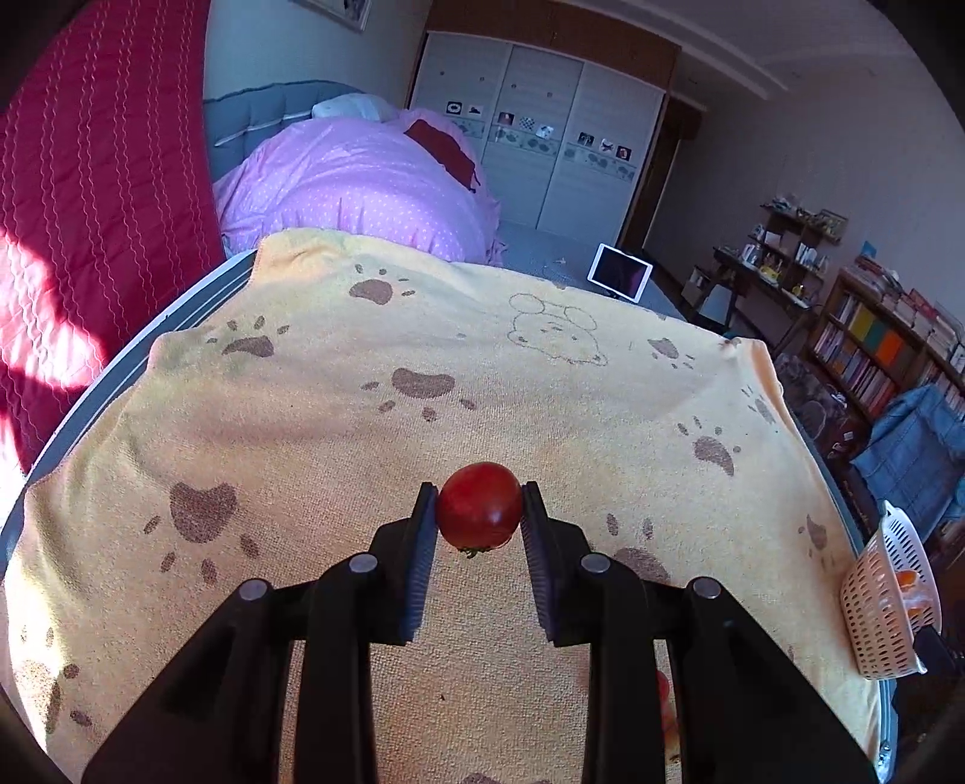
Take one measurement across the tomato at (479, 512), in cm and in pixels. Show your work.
Actual span ≈ 2.9 cm
Endpoints: (472, 463), (486, 551)
Span in pixels = √((486 − 472)² + (551 − 463)²) = 89 px
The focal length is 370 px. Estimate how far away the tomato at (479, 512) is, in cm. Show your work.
Distance from the camera = focal length × actual span ÷ span in pixels = 370 × 2.9 ÷ 89 = 12.1 cm
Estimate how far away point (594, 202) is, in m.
3.17
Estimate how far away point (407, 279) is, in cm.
35.5
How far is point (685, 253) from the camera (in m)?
3.63
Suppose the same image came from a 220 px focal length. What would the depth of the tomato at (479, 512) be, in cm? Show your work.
Distance from the camera = focal length × actual span ÷ span in pixels = 220 × 2.9 ÷ 89 = 7.2 cm
